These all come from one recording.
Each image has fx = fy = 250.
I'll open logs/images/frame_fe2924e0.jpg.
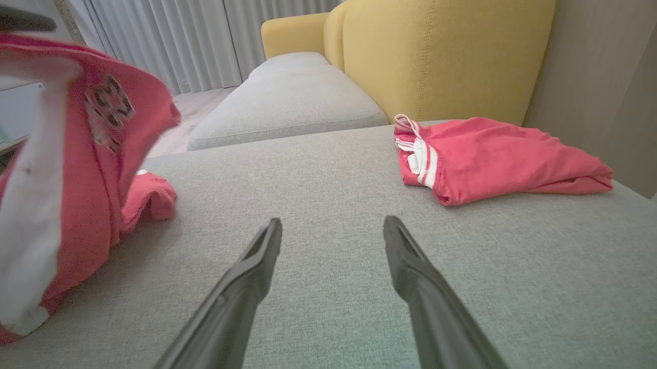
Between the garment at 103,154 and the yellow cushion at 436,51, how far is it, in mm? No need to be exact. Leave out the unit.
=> 599
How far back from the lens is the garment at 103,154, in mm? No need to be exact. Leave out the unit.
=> 188
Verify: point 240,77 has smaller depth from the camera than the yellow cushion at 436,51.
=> no
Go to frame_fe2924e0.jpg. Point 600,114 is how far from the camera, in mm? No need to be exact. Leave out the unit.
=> 472
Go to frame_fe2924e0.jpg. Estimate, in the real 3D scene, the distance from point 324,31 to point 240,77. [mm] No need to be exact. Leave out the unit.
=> 1630
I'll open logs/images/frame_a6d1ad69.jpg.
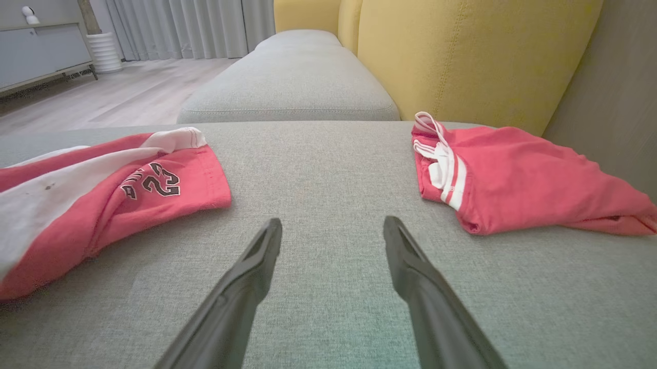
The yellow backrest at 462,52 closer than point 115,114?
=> yes
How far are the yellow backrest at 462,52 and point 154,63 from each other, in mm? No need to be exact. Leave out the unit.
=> 3952
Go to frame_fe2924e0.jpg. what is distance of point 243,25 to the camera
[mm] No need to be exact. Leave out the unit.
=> 3202
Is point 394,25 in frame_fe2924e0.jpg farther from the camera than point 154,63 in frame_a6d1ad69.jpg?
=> no
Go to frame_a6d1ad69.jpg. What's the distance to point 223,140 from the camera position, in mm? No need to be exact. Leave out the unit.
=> 321
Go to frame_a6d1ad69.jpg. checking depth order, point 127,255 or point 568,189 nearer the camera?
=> point 127,255
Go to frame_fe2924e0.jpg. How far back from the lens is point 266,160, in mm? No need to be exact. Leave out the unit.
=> 360
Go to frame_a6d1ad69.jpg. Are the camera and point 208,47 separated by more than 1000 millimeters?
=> yes
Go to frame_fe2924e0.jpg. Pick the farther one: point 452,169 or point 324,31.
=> point 324,31
